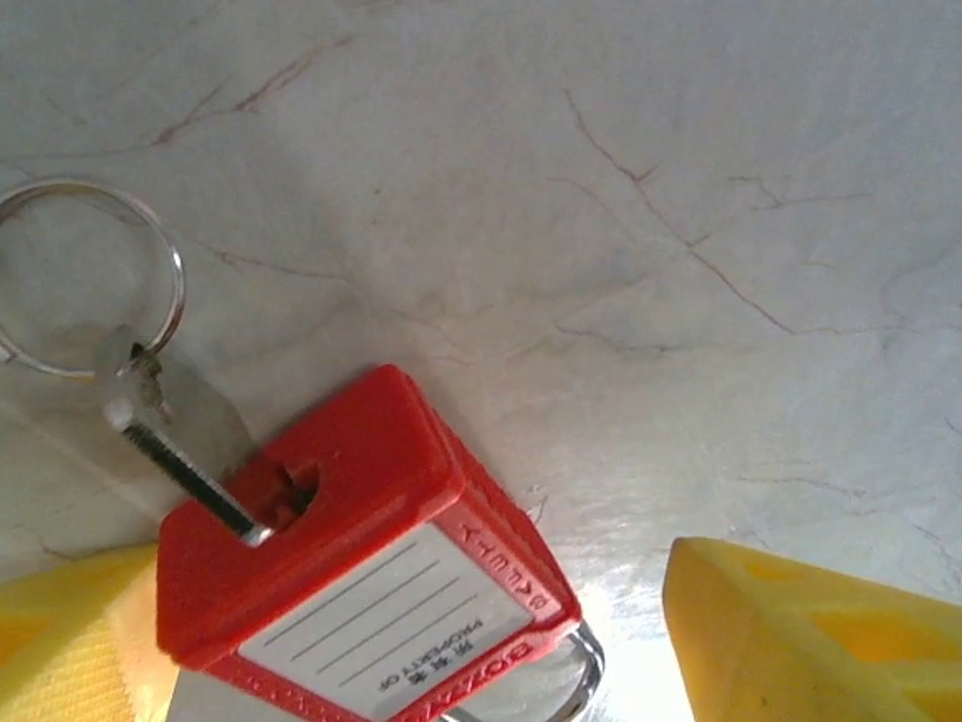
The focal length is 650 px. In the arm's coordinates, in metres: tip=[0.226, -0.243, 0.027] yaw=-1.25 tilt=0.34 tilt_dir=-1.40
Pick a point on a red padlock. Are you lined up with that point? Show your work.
Red padlock: pixel (404, 585)
Where the gripper would land: (428, 572)
Offset right in the picture ≈ -0.007 m
Offset up in the picture ≈ 0.012 m
Picture right, in the arm's axes = (cos(yaw), sin(yaw)) = (cos(-1.25), sin(-1.25)) = (0.315, -0.949)
Picture up, in the arm's axes = (-sin(yaw), cos(yaw)) = (0.949, 0.315)
Move = offset right × picture right + offset up × picture up = -0.007 × (0.315, -0.949) + 0.012 × (0.949, 0.315) = (0.009, 0.010) m
Goal = tip + move = (0.226, -0.243) + (0.009, 0.010) = (0.235, -0.233) m
Length of the move = √(0.009² + 0.010²) = 0.013 m
Lined up (within 0.02 m)? 0.013 < 0.02, so yes
